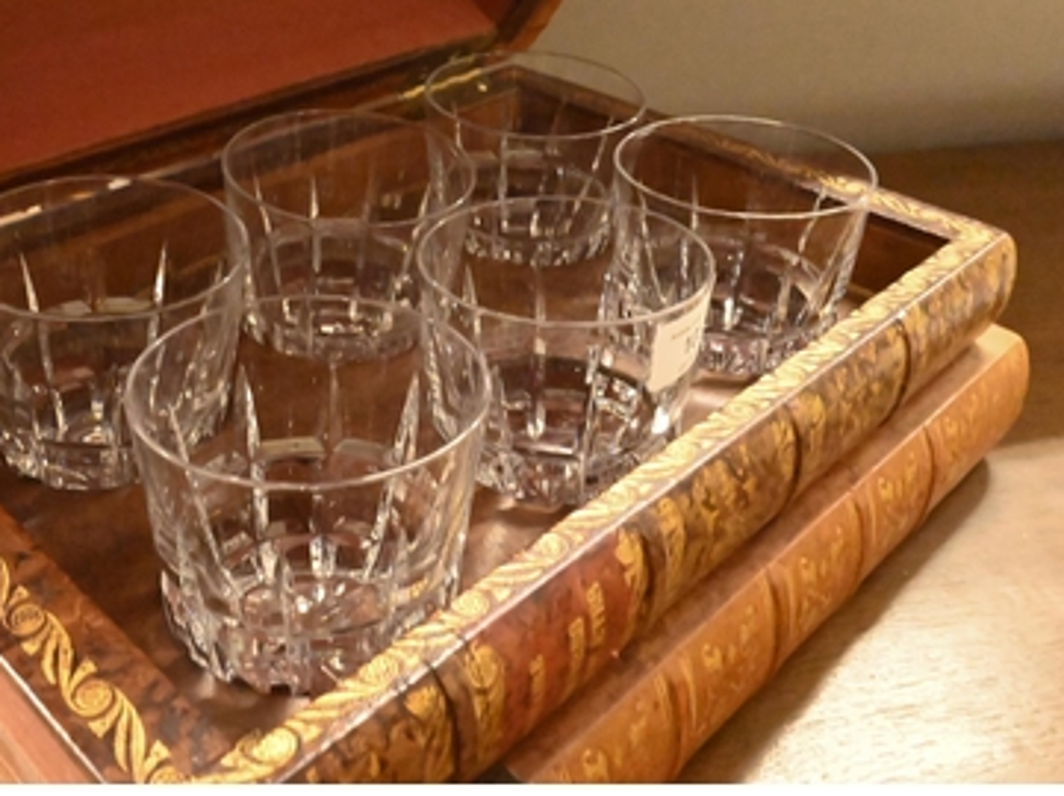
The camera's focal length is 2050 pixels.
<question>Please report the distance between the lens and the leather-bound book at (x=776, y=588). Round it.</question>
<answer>The leather-bound book at (x=776, y=588) sits about 0.59 metres away.</answer>
